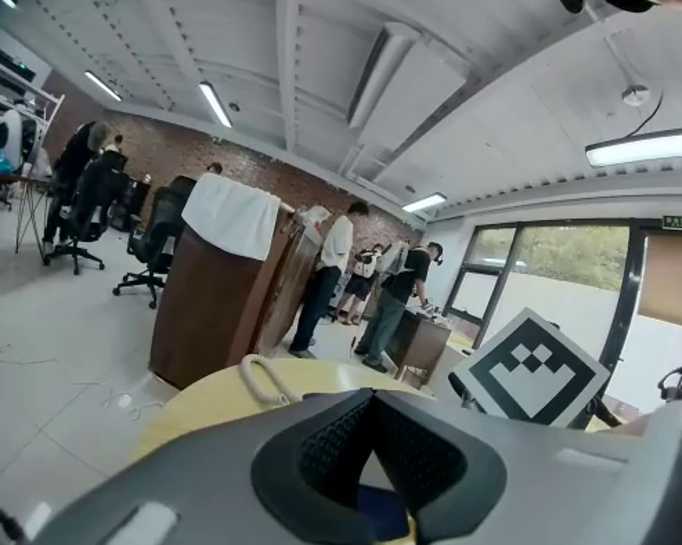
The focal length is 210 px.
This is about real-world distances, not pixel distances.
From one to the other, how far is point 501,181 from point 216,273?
337.8 cm

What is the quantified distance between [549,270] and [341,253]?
8.512 feet

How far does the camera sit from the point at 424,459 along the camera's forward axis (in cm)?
5.3

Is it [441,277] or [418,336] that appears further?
[441,277]

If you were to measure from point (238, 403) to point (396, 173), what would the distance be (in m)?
3.977

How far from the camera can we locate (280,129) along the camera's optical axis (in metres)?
3.476

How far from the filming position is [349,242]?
6.172 feet

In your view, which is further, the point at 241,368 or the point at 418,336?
the point at 418,336

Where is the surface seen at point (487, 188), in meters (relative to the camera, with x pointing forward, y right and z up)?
(2.644, 2.201, 1.345)

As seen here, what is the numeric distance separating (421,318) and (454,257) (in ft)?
6.815

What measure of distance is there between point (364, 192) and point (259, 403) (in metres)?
4.484

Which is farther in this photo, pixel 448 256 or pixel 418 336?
pixel 448 256

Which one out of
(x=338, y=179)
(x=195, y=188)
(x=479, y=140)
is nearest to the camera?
(x=195, y=188)

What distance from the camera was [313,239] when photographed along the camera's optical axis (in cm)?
138.4

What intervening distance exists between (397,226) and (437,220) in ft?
2.931

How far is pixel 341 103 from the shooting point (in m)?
2.367

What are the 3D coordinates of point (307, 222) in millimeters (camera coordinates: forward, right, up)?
(1043, -168, 254)

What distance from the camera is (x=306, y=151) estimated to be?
398.0 centimetres

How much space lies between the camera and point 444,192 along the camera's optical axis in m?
3.399

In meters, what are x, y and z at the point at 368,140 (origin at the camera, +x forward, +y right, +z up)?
(2.465, 0.317, 1.716)

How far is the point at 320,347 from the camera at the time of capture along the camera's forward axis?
2173mm

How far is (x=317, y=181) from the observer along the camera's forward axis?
4.154m

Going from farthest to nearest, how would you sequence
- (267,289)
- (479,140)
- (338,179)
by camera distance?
(338,179), (479,140), (267,289)
